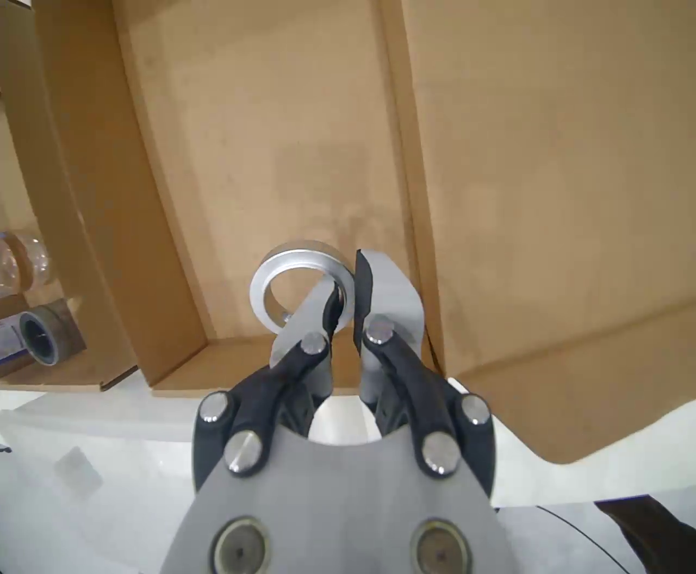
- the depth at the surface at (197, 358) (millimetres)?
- Somewhere near 221mm.
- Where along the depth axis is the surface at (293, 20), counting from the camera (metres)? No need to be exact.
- It's 0.16m away.
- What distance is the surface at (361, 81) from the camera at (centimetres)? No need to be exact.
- The depth is 17cm.
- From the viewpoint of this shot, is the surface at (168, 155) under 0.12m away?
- no
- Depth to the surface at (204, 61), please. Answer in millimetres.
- Its depth is about 180mm.
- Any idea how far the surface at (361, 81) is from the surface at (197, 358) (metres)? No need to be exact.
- My estimate is 0.25m.
